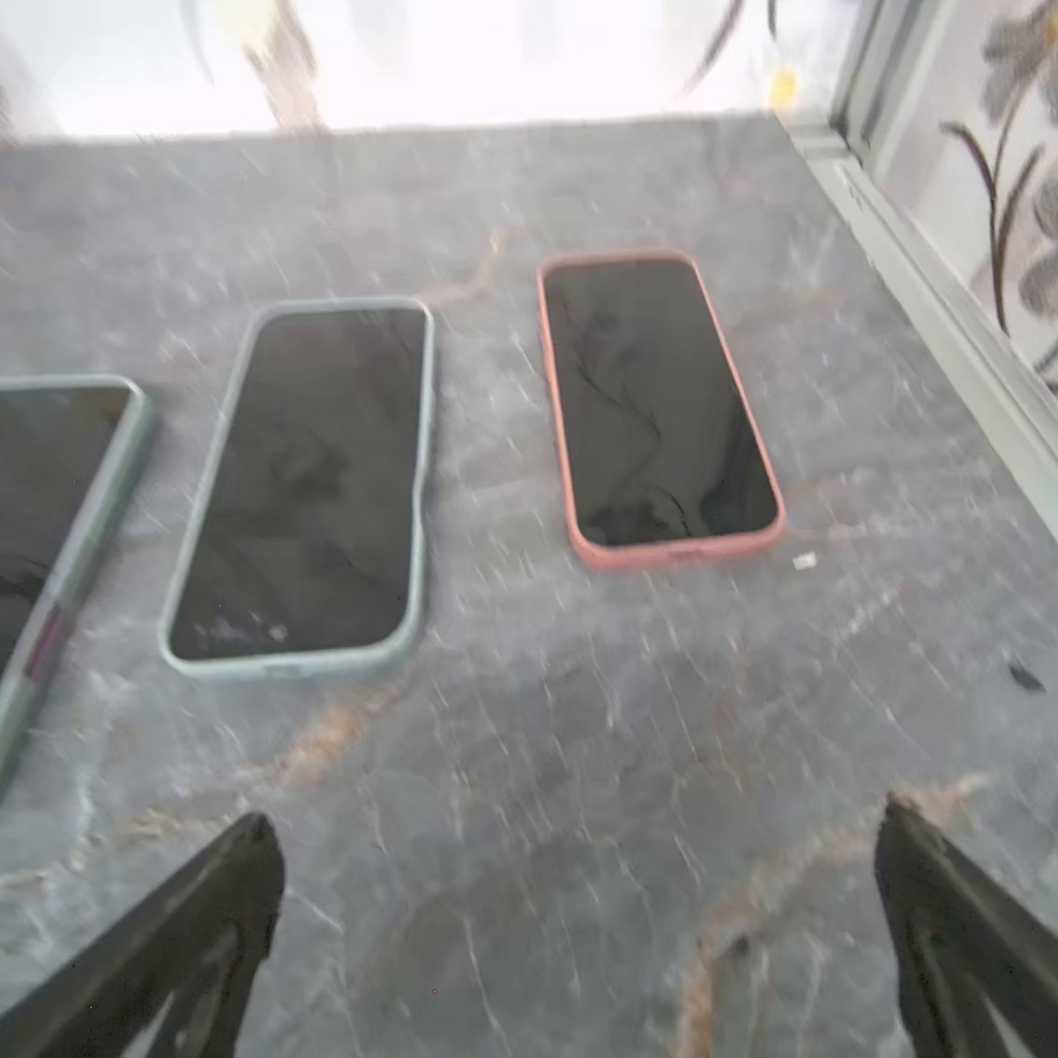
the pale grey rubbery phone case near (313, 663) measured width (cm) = 7.6
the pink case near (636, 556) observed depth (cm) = 19.6
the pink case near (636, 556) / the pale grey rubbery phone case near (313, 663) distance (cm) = 10.2
